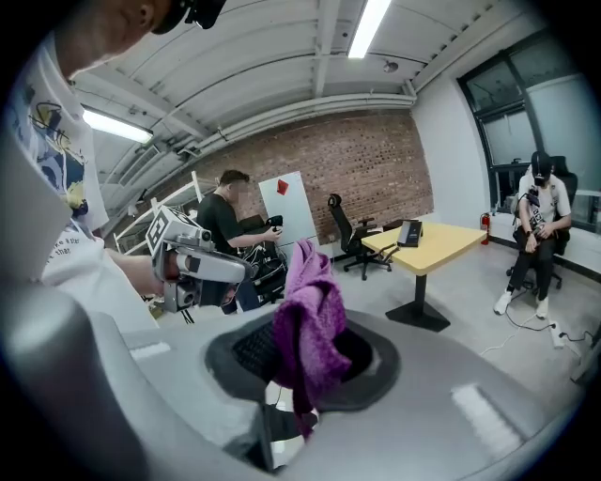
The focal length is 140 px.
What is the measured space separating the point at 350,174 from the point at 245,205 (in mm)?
1810

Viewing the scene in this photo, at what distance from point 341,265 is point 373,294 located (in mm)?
875

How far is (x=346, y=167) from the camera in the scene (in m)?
2.140

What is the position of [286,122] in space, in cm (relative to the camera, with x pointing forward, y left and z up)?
(195.4, 31.3, 189.9)

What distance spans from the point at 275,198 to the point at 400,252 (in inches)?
55.07

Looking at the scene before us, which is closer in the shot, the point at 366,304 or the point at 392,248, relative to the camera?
the point at 392,248

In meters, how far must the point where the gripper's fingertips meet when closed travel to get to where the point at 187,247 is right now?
0.185

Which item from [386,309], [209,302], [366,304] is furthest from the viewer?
[366,304]

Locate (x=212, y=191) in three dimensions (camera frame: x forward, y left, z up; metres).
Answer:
(2.098, 1.579, 0.795)

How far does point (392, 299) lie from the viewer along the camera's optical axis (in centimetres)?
121.3

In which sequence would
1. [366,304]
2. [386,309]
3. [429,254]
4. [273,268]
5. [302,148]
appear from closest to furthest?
[429,254], [386,309], [366,304], [273,268], [302,148]

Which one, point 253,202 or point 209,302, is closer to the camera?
point 209,302

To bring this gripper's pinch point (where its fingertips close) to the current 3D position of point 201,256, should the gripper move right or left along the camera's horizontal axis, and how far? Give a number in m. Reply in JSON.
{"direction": "left", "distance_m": 0.127}

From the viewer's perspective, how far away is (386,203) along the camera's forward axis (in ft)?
7.399

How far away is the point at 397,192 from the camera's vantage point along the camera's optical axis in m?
2.204

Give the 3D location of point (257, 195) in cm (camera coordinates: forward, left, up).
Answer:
(220.5, 78.5, 68.9)

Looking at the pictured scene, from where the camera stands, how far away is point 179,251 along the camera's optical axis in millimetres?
159

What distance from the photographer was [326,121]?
1964 millimetres

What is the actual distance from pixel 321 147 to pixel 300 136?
397 millimetres

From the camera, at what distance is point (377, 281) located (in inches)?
60.93

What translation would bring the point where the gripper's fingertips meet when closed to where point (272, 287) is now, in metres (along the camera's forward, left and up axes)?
(1.378, 0.354, -0.481)

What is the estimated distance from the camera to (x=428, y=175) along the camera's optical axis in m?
2.104

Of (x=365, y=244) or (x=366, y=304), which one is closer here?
(x=365, y=244)

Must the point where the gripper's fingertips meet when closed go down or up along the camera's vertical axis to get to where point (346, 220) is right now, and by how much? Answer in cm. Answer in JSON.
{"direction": "up", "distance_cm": 30.1}

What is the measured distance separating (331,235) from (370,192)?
98.9cm

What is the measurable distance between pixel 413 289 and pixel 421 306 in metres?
0.455

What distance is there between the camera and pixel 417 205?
222.8 cm
